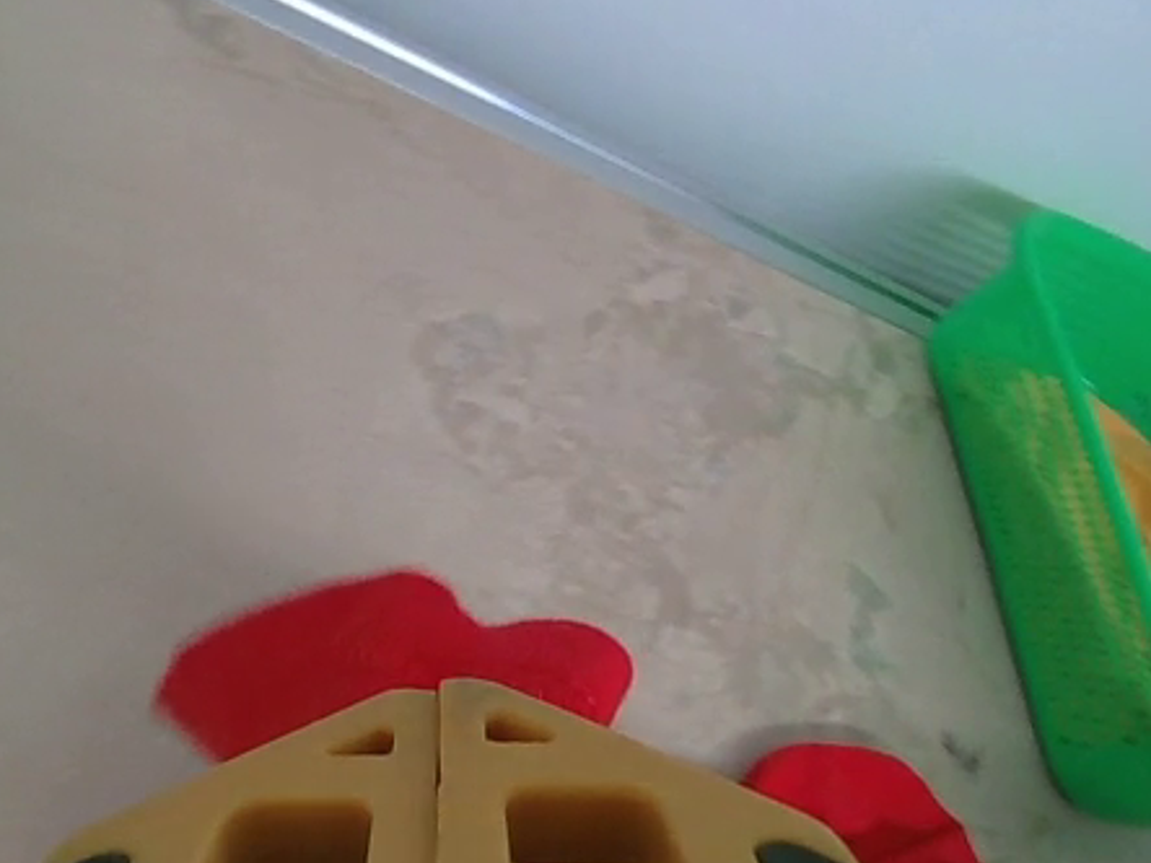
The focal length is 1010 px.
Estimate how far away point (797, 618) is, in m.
0.500
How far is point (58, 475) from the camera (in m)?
0.346
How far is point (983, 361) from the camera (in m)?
0.612
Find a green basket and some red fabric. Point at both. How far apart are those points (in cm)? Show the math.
Green basket: at (1090, 317), depth ≈ 70.4 cm
Red fabric: at (916, 853), depth ≈ 44.4 cm
Gap across the image ≈ 35.3 cm
Depth gap = 70.4 - 44.4 = 26.0 cm
Total distance = √(gap across the image² + depth gap²) = √(35.3² + 26.0²) = 43.8 cm
